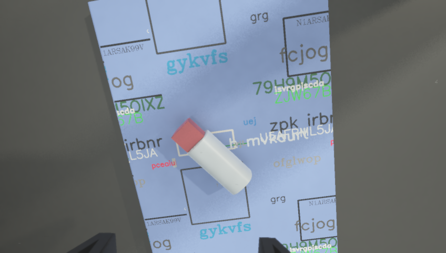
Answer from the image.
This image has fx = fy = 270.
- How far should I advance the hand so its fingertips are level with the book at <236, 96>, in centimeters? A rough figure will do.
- around 10 cm
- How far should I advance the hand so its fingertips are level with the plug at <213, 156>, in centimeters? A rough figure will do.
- around 8 cm
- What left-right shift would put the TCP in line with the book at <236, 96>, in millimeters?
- right by 19 mm
